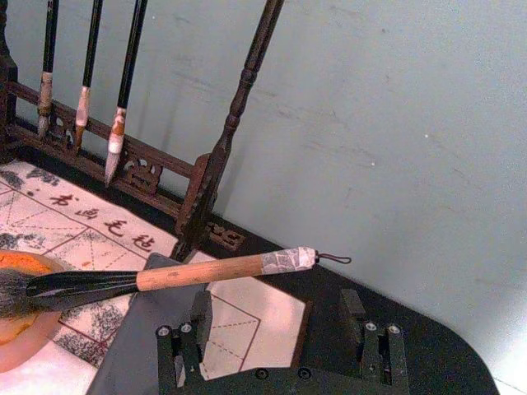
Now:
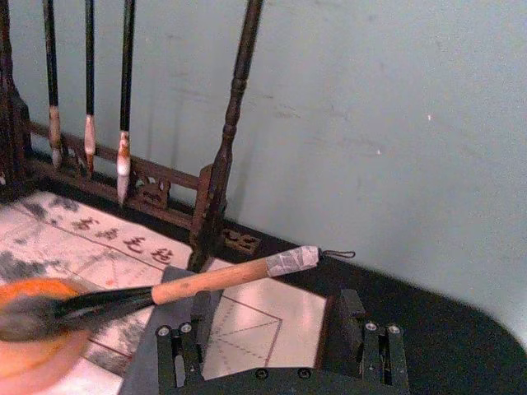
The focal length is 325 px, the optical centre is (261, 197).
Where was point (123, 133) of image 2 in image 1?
[119, 110]
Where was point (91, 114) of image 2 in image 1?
[88, 86]
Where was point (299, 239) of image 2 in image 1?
[283, 240]
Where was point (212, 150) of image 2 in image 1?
[208, 140]
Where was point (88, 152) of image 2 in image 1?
[79, 125]
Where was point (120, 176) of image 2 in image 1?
[111, 154]
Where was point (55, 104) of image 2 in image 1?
[49, 69]
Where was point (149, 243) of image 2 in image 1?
[131, 227]
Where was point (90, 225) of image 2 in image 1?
[69, 201]
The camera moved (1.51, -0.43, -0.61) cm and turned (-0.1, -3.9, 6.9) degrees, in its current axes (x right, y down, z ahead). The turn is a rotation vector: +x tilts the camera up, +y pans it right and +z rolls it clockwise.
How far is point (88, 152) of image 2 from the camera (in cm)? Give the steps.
Same point in image 1: (79, 125)
Lens distortion: small
Corrected for the turn = (79, 125) rotated by (0.1, 3.9, -6.9) degrees = (100, 147)
Shift in x = 100 − 88 = 12 px
Pixels from centre = 100 − 261 = -161 px
Depth = (focal length × move right − pixels from centre × move ahead) / shift = (325 × 1.51 − (-161) × (-0.61)) / 12 = (490.75 − 98.21) / 12 = 392.54 / 12 = 32.7 cm
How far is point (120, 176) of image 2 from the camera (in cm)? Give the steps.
Same point in image 1: (111, 154)
Lens distortion: small
Corrected for the turn = (111, 154) rotated by (0.1, 3.9, -6.9) degrees = (133, 171)
Shift in x = 133 − 120 = 13 px
Pixels from centre = 133 − 261 = -128 px
Depth = (focal length × move right − pixels from centre × move ahead) / shift = (325 × 1.51 − (-128) × (-0.61)) / 13 = (490.75 − 78.08) / 13 = 412.67 / 13 = 31.7 cm
